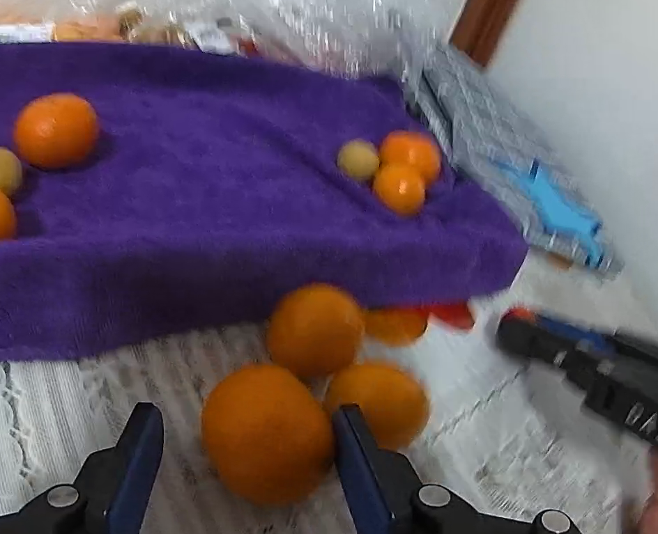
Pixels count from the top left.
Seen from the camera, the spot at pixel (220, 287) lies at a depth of 0.137 m.
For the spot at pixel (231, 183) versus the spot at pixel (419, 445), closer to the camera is the spot at pixel (419, 445).
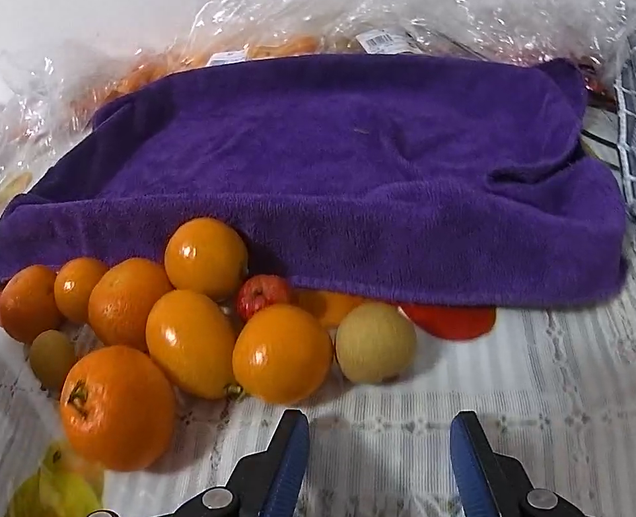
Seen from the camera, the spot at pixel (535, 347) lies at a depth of 0.133 m.
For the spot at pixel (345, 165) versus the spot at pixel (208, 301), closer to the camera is the spot at pixel (208, 301).
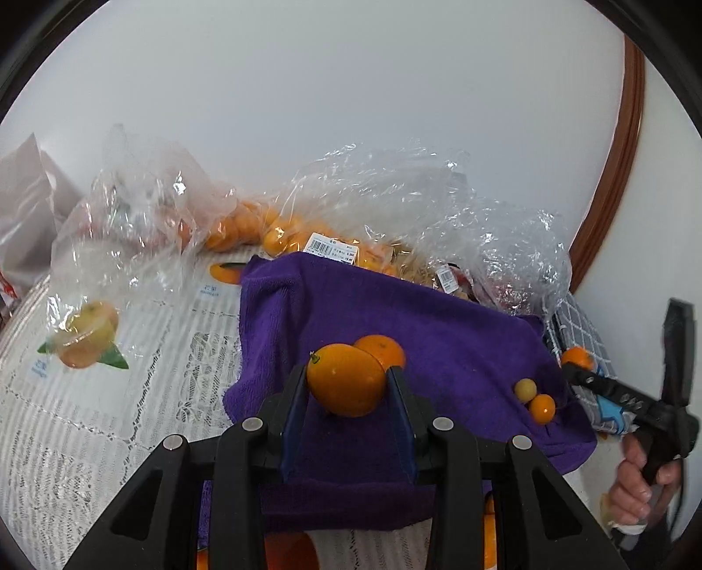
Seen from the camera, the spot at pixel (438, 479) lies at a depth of 0.063 m.
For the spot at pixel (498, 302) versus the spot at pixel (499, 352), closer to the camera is the spot at pixel (499, 352).
